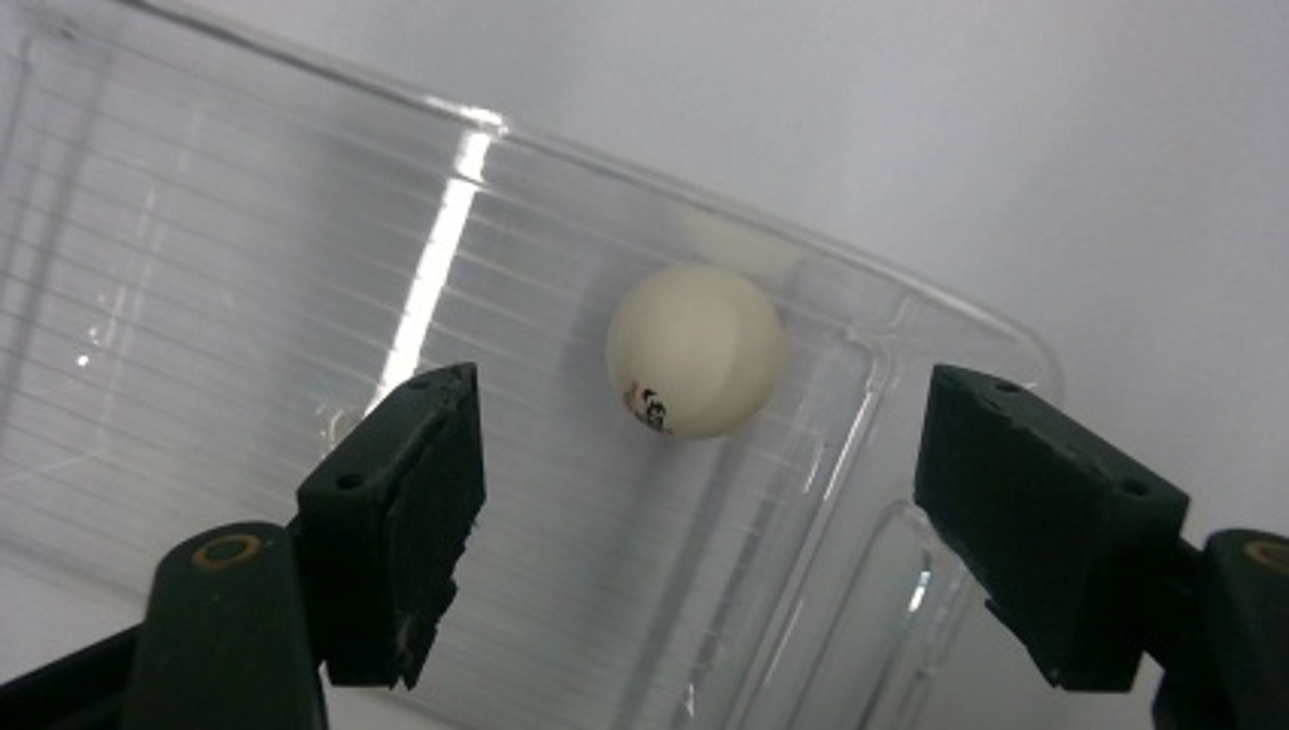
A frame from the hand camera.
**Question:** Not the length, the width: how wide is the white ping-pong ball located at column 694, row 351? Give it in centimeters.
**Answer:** It's about 3.9cm across.

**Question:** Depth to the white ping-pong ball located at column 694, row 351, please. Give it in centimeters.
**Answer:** Roughly 13.7cm.

